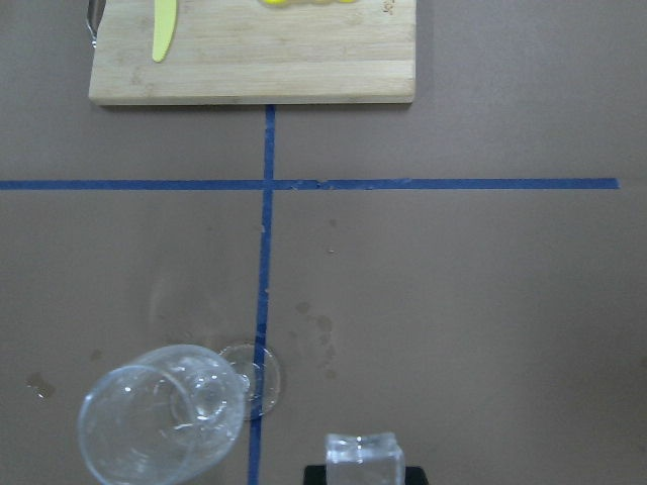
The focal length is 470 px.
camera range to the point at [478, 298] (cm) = 41.8
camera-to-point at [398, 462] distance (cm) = 15.1
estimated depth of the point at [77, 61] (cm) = 50.5
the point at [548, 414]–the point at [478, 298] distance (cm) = 11.1
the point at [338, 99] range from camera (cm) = 45.5
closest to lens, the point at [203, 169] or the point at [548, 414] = point at [548, 414]
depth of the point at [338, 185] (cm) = 45.0
